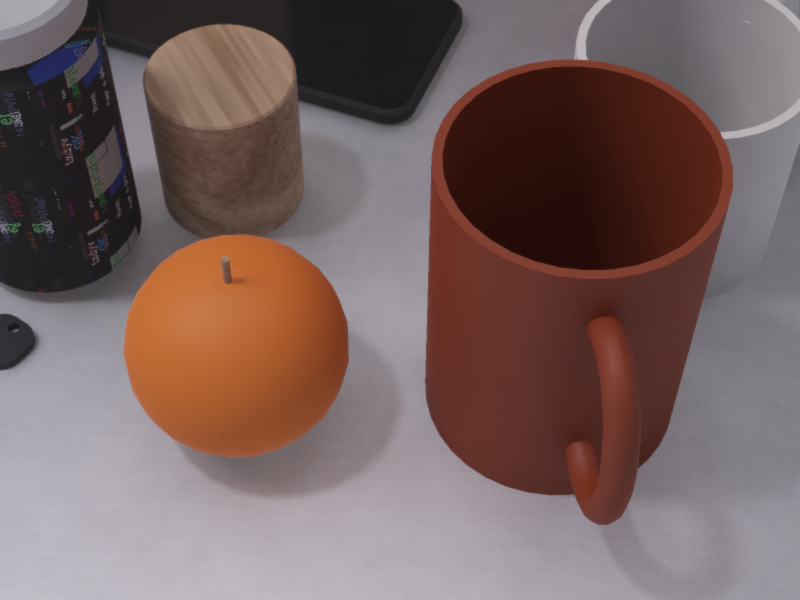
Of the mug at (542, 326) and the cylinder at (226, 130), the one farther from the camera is the cylinder.
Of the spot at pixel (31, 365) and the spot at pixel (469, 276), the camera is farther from the spot at pixel (31, 365).
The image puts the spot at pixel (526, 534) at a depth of 0.453 meters.
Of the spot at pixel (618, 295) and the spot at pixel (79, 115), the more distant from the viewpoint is the spot at pixel (79, 115).
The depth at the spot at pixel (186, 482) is 0.464 meters.
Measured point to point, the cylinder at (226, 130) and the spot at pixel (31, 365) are 0.105 meters apart.
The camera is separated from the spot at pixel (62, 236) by 0.484 meters.
